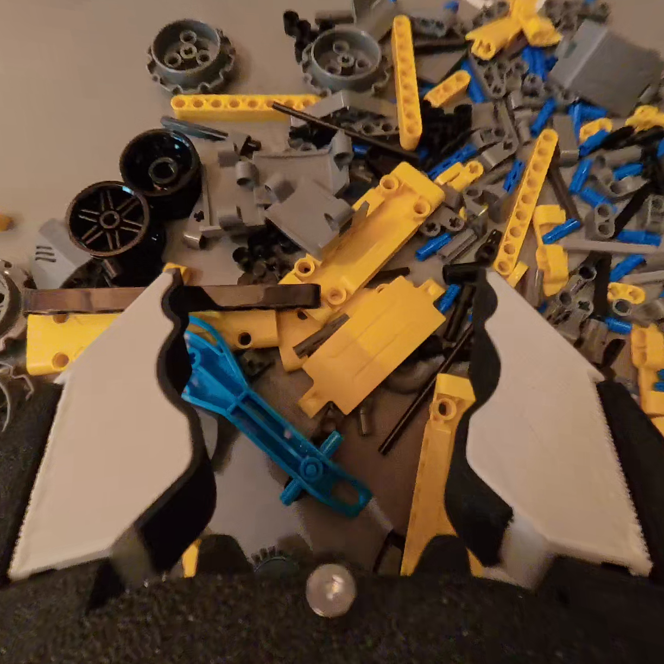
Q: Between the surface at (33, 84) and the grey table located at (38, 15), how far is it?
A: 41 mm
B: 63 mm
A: A
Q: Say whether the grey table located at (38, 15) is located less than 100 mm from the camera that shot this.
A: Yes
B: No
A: B
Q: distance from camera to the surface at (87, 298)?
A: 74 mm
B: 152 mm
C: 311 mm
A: B
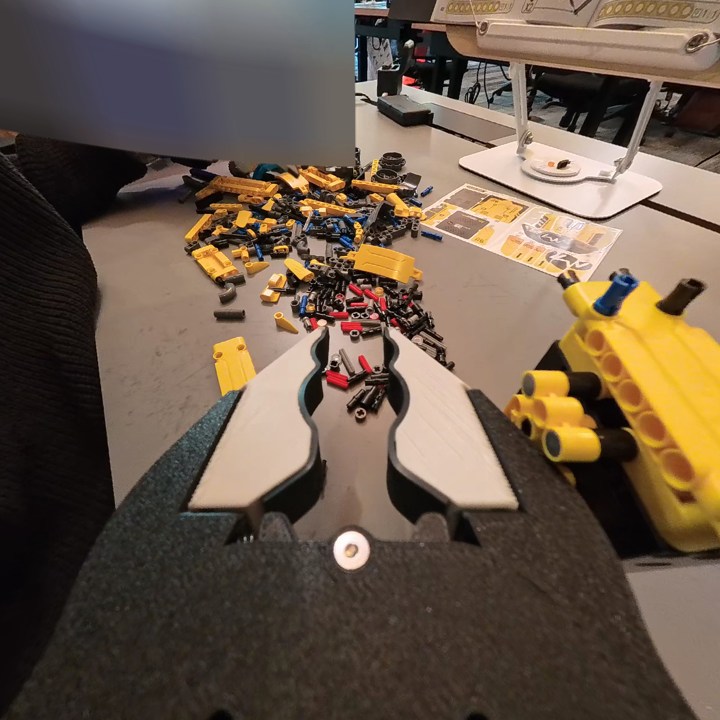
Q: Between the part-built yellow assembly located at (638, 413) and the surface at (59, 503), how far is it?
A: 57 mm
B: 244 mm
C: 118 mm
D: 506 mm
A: B
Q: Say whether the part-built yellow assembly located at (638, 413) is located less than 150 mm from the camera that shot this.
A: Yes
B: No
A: A
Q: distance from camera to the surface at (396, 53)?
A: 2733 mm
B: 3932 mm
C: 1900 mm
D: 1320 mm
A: A
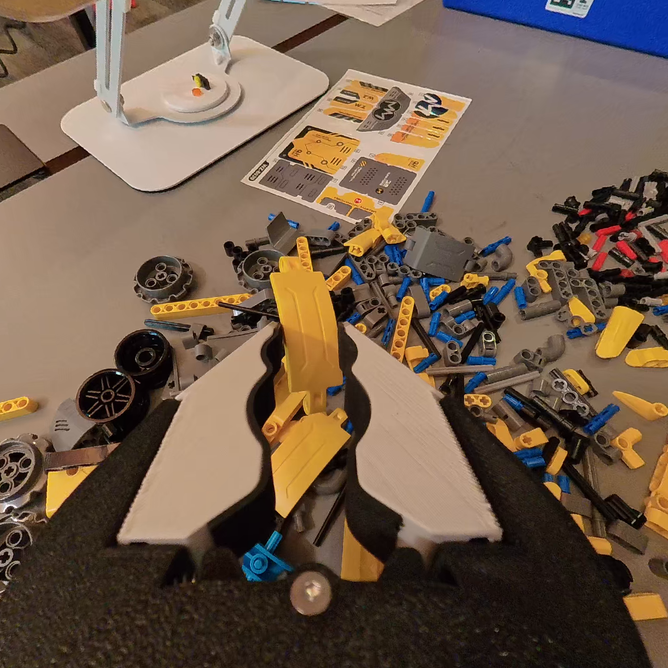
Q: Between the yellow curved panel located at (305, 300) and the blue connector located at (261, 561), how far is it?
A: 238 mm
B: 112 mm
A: B
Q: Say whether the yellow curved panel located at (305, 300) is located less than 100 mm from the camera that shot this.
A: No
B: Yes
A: A
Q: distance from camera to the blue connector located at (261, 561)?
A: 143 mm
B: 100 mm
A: A
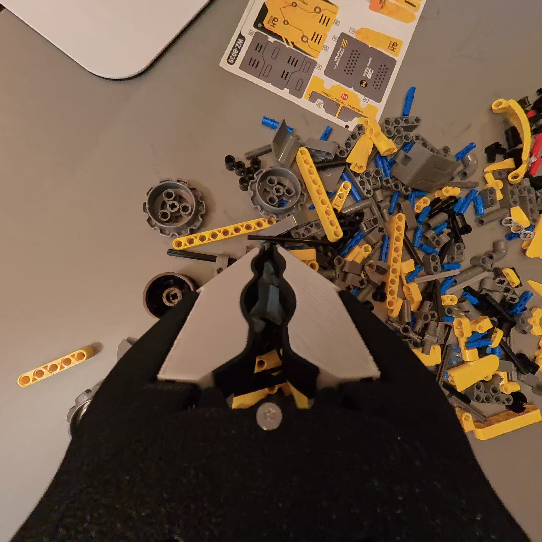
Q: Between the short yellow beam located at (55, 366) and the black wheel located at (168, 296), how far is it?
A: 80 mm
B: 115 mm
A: A
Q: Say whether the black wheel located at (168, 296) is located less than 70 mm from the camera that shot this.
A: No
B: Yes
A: A
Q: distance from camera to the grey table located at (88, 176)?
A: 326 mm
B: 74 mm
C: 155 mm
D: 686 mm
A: C
